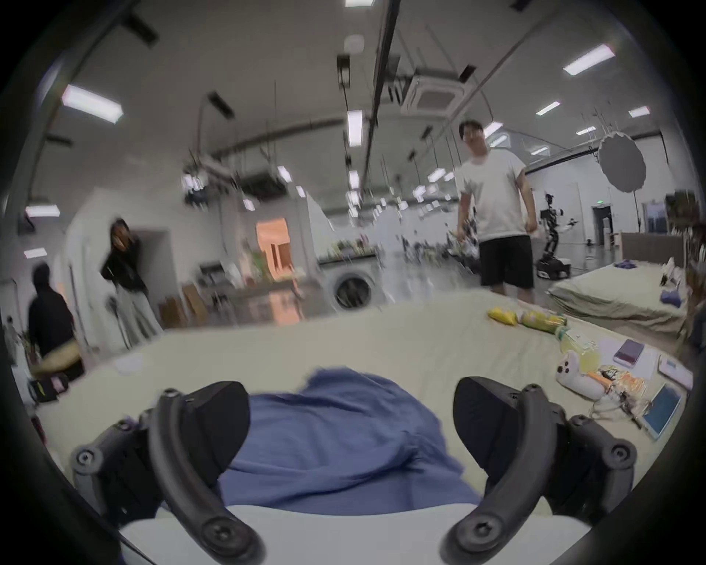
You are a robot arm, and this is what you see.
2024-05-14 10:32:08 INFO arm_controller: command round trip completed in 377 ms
Query: How far is point (x=271, y=131) from where the picture was taken in meters?
Result: 5.25
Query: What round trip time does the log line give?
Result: The log line gives a round trip time of 377 ms.
Query: Check which of the shirt seen at (x=337, y=439) and point (x=229, y=211) is farther from the camera.
Result: point (x=229, y=211)
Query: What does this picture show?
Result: Two black robot grippers are over a crumpled blue cloth on a pale surface in a large indoor workspace, with people standing around.
Query: Judge whether point (x=515, y=251) lies more than 0.7 meters away from the camera. (Y/N)
Result: Y
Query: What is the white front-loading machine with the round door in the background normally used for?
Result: Washing clothes
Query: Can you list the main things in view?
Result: There is a blue cloth, two black grippers, a pale covered surface, assorted small items, several people, a washing machine, a bed and ceiling lights.
